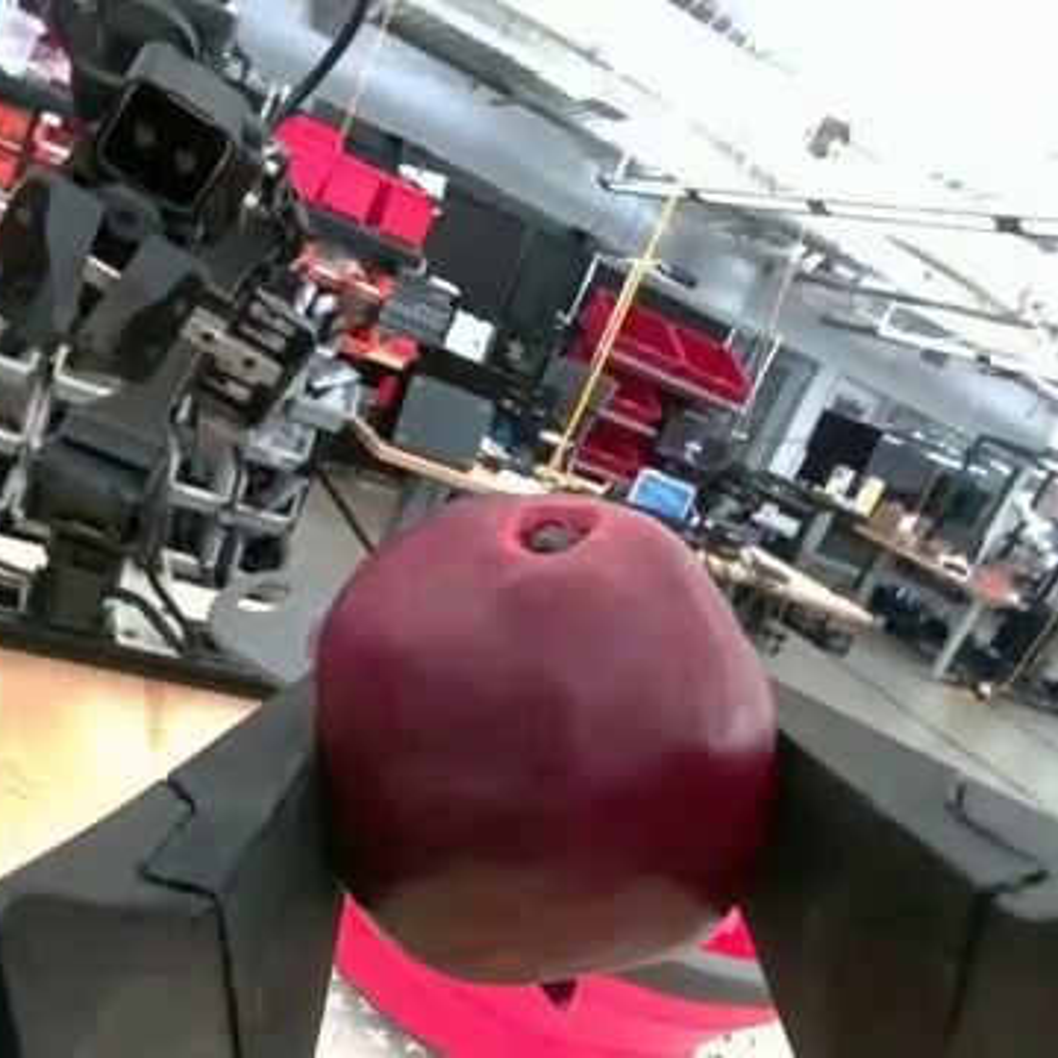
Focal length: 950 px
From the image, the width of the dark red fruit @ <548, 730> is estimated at 4 cm.
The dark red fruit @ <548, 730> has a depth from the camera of 8 cm.
